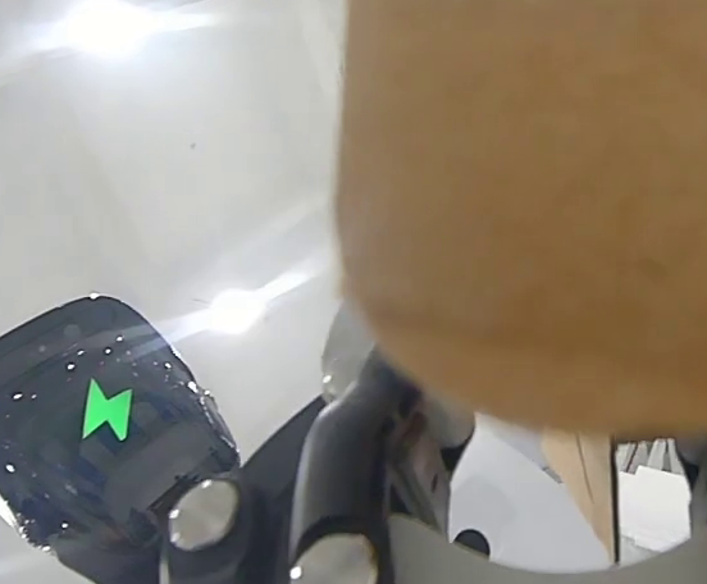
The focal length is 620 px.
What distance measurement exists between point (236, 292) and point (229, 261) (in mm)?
231

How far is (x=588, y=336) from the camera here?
0.065 meters

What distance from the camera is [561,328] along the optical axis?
66mm

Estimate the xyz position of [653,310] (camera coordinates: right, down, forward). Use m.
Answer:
(0.032, 0.003, 0.061)

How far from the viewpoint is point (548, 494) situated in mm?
445

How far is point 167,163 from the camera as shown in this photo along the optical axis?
431.9 cm

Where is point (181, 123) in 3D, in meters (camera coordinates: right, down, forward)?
(-1.083, -1.092, 4.279)

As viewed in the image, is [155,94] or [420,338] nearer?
[420,338]

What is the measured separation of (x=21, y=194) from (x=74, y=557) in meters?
3.901

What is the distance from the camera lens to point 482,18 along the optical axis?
6.4 cm

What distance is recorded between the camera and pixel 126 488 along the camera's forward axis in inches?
21.68

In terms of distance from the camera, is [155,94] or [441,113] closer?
[441,113]

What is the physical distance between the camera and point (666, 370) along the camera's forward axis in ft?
0.204

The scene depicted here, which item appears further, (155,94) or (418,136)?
(155,94)

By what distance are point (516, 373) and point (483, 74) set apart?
0.112ft

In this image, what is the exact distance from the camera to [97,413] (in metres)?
0.567

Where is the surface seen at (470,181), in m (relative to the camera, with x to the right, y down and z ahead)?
(0.013, -0.012, 0.067)

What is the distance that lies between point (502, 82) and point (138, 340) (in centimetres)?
58.6

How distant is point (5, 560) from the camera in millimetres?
4311

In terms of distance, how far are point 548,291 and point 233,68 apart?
4582mm

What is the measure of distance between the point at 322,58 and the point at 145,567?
14.419 feet
